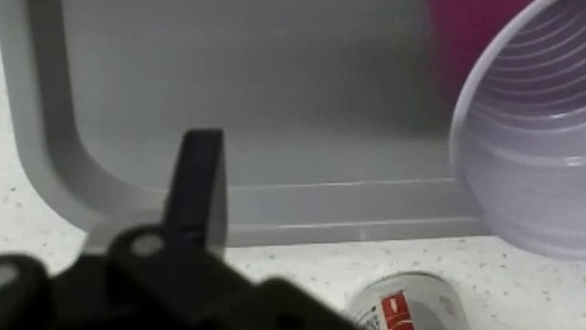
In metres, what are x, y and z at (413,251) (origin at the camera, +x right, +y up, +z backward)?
(0.056, -0.040, -0.397)

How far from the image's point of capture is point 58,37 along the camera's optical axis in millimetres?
311

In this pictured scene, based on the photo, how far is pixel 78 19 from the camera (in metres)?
0.308

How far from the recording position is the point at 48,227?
36.9 centimetres

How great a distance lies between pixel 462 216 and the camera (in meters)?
0.377

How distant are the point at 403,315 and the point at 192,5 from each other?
0.169 meters

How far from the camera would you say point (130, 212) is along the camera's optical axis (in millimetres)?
351

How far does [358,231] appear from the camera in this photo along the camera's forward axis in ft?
1.233

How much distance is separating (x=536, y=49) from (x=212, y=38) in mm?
121

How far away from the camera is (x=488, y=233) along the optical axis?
0.391 meters

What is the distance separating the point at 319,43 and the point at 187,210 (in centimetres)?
20.4

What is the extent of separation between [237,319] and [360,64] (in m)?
0.245

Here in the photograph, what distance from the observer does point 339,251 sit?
1.290ft

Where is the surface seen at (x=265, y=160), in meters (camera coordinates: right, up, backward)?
(-0.012, 0.002, -0.356)

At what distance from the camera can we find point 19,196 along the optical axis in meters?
0.358

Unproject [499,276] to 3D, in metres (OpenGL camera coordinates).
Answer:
(0.100, -0.053, -0.411)
